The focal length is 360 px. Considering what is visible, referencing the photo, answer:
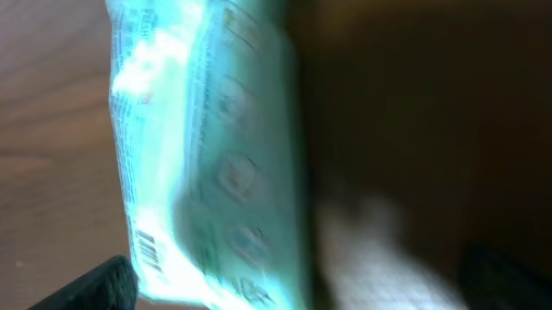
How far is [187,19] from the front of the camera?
10.5 centimetres

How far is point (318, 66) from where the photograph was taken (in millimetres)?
115

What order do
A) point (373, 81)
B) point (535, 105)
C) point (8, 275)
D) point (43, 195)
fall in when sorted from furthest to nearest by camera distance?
point (8, 275)
point (43, 195)
point (373, 81)
point (535, 105)

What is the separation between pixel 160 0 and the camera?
110 millimetres

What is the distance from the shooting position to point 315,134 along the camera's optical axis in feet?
0.385

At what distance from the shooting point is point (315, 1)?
0.114 meters

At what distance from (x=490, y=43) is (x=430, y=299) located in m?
0.074

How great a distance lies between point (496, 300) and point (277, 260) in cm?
5.6

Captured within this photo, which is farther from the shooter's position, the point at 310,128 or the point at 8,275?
the point at 8,275

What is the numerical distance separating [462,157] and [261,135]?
56mm

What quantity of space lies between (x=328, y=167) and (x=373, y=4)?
0.052 metres

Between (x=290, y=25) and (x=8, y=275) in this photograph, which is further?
(x=8, y=275)

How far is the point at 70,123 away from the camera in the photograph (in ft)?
0.618

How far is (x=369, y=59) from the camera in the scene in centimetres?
10.7

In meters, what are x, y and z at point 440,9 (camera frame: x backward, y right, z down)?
(-0.096, 0.046, -0.041)

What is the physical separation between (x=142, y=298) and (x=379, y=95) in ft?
0.464

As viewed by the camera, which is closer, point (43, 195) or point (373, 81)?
point (373, 81)

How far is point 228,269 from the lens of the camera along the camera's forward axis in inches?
4.09

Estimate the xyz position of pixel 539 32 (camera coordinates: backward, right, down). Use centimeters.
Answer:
(-8.4, 6.6, -3.1)

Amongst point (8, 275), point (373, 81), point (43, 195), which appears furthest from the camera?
point (8, 275)

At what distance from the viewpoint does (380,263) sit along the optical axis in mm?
109

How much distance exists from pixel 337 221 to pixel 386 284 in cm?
2.4

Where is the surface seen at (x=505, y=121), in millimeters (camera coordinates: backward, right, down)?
(-90, 60, -9)
